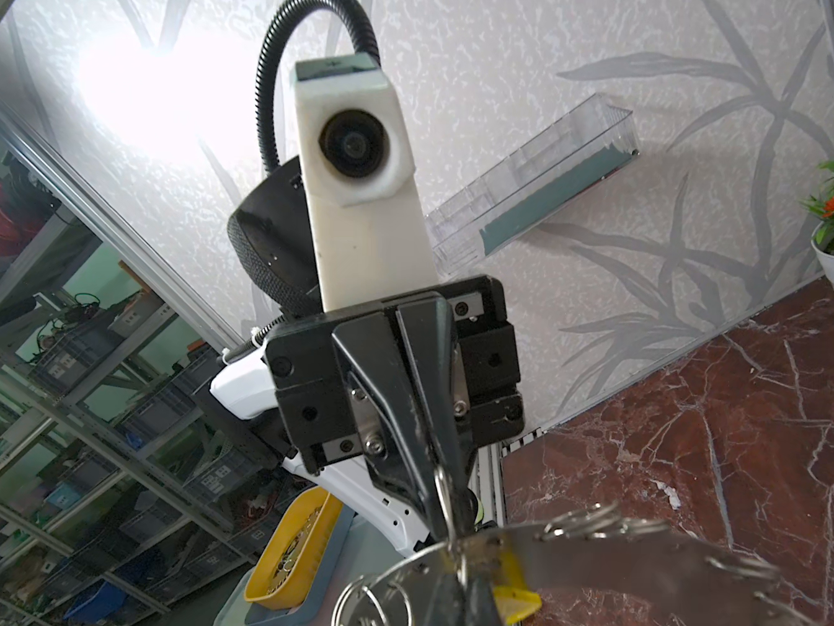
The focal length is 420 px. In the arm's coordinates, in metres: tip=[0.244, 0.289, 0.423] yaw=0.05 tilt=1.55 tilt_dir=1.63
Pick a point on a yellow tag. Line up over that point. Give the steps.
Yellow tag: at (511, 599)
Spot straight below the gripper: below the picture
Error right in the picture: about 0.003 m
Error up in the picture: about 0.010 m
Picture right, in the arm's axes = (cos(yaw), sin(yaw)) = (cos(0.05), sin(0.05)) = (0.999, 0.050)
Picture up, in the arm's axes = (-sin(yaw), cos(yaw)) = (-0.050, 0.999)
Move = error right * picture right + error up * picture up = 0.003 * (0.999, 0.050) + 0.010 * (-0.050, 0.999) = (0.002, 0.010) m
Goal = tip + move = (0.244, 0.289) + (0.002, 0.010) = (0.246, 0.299) m
Distance to move = sqrt(0.002^2 + 0.010^2) = 0.010 m
Lined up already (within 0.02 m)? 0.010 < 0.02, so yes
